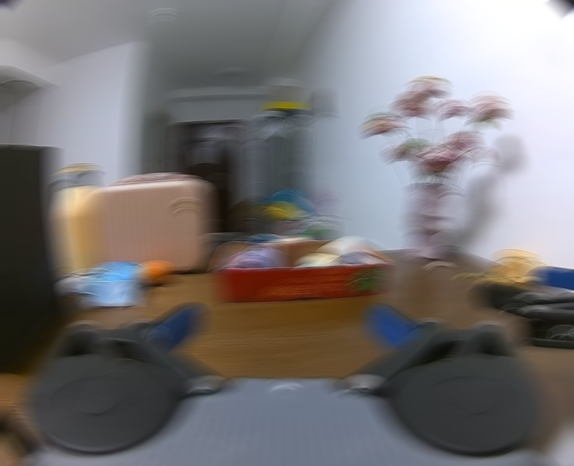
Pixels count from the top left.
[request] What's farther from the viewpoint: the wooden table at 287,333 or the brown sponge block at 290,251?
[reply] brown sponge block
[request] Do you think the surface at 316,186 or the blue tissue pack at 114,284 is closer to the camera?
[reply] blue tissue pack at 114,284
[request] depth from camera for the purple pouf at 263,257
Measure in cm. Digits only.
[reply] 52.0
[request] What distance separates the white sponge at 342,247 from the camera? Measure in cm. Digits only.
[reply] 56.2
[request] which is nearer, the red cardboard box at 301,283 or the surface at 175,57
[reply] red cardboard box at 301,283
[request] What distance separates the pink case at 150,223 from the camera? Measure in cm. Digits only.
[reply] 60.5
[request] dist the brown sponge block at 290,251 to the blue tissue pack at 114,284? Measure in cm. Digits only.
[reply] 38.5
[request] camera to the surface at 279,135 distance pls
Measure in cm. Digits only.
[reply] 312.3
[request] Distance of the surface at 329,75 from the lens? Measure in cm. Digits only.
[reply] 211.5
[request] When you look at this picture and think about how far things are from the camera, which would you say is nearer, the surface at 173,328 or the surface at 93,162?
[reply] surface at 173,328
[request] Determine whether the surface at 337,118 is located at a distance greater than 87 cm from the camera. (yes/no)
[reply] yes
